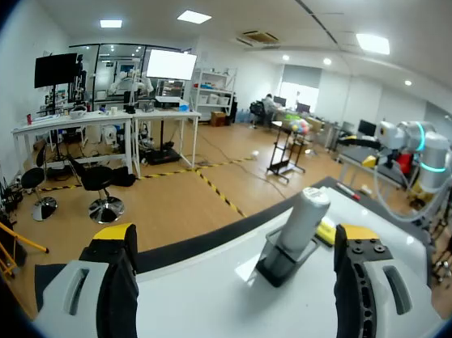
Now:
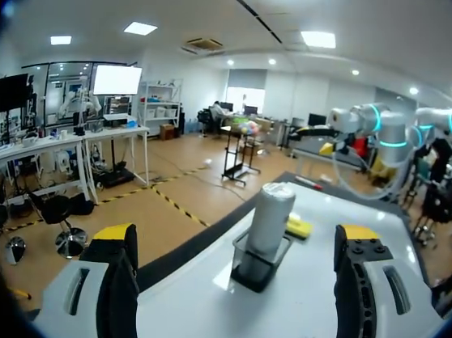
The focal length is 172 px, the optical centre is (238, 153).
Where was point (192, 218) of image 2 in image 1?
[230, 206]
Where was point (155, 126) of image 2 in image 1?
[207, 112]
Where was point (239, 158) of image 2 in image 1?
[286, 154]
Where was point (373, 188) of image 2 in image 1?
[410, 209]
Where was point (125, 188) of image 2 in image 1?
[170, 168]
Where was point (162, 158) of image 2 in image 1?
[210, 143]
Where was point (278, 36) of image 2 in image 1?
[333, 36]
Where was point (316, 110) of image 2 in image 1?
[367, 117]
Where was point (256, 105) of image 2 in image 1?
[309, 103]
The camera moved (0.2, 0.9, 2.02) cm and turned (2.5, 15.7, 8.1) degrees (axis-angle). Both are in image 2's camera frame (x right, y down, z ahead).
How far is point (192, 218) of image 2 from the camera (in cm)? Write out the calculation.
Match in image 1: (230, 206)
Lens distortion: too large to triangulate
Estimated depth ≈ 154.4 cm
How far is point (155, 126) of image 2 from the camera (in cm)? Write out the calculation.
Match in image 1: (207, 112)
Lens distortion: too large to triangulate
Estimated depth ≈ 435.4 cm
